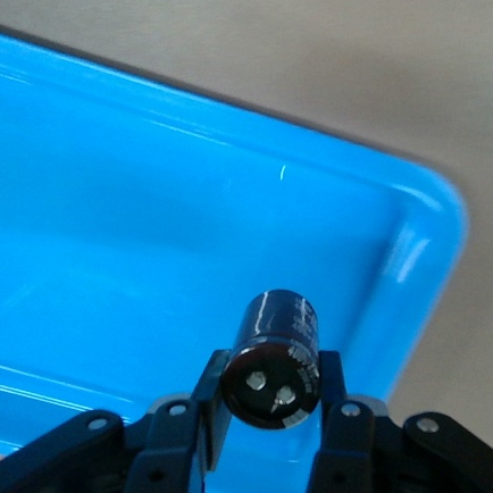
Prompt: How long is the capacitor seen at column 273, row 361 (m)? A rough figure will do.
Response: 0.05 m

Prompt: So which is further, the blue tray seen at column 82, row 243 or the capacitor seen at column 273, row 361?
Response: the blue tray

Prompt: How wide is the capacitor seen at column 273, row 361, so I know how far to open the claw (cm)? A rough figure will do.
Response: 3 cm

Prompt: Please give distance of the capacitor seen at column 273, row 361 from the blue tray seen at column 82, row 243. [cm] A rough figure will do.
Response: 18 cm

